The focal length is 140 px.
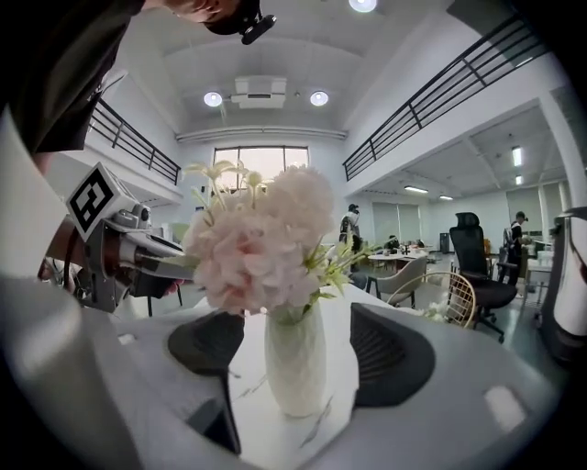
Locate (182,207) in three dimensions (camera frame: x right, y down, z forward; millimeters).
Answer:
(-3932, -955, 4024)

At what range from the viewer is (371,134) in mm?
3176

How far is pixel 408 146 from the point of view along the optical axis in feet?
6.625

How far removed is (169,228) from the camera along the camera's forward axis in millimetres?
3468

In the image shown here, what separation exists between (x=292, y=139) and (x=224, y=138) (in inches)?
99.38

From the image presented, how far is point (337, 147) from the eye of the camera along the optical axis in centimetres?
478.3

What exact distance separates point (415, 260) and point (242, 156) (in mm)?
5624

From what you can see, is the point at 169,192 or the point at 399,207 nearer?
the point at 169,192

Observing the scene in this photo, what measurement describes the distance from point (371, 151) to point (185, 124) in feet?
21.815

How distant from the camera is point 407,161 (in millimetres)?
2139

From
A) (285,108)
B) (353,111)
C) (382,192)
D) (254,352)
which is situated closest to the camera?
(254,352)

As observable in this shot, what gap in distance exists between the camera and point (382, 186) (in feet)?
14.045

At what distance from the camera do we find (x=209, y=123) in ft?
12.467

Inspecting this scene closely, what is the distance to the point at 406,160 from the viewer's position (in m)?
2.152

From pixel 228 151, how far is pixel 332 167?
3932 mm

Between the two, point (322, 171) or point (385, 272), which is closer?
point (385, 272)

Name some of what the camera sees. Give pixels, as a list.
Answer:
- flowers [261, 243]
- vase [295, 368]

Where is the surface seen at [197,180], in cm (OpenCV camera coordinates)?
(-339.2, -192.1, 409.4)
